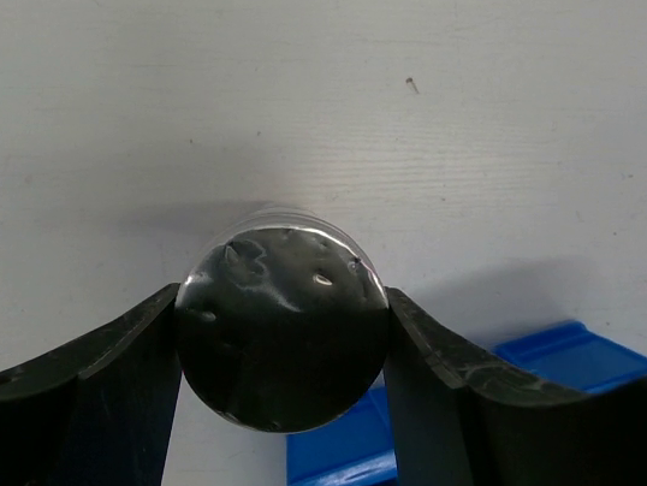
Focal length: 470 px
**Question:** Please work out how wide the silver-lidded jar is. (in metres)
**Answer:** 0.058 m

